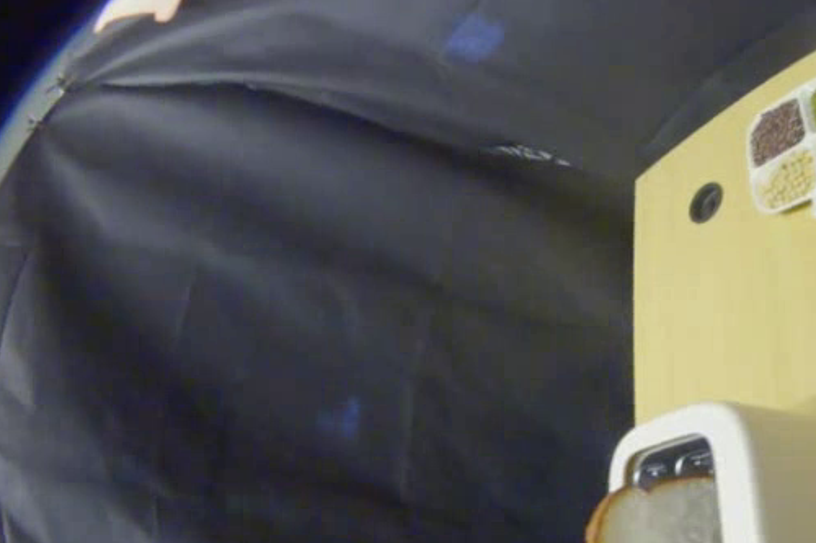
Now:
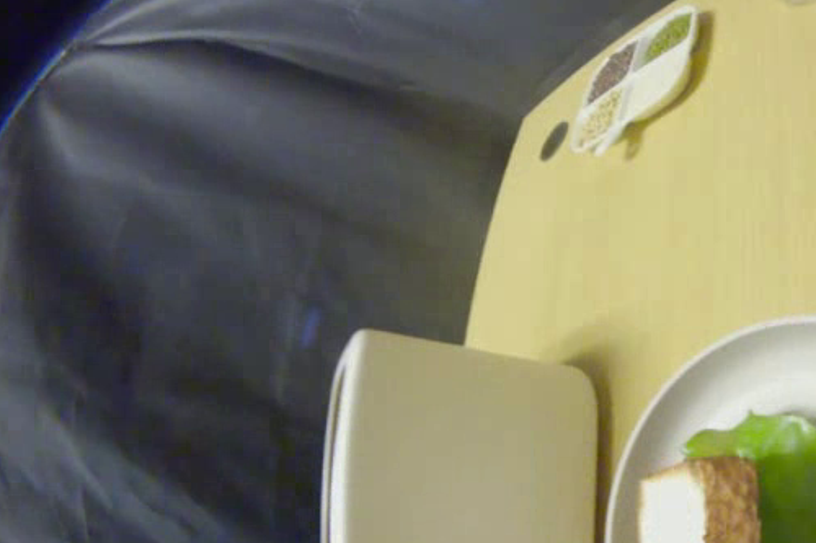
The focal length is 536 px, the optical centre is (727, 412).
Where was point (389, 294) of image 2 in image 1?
[512, 374]
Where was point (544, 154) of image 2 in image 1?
[695, 216]
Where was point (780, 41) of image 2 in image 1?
out of view
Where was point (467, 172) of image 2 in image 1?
[581, 238]
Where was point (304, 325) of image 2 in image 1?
[422, 409]
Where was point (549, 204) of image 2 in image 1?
[730, 268]
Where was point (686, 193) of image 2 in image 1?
out of view
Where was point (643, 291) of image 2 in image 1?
out of view
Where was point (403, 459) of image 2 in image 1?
[796, 525]
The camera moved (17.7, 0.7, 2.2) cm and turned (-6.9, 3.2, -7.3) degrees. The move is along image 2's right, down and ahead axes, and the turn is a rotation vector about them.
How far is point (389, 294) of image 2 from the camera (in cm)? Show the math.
Match in image 1: (512, 374)
Lens distortion: too large to triangulate
Depth ≈ 66.7 cm
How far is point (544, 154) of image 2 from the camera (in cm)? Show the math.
Match in image 1: (695, 216)
Lens distortion: too large to triangulate
Depth ≈ 52.0 cm
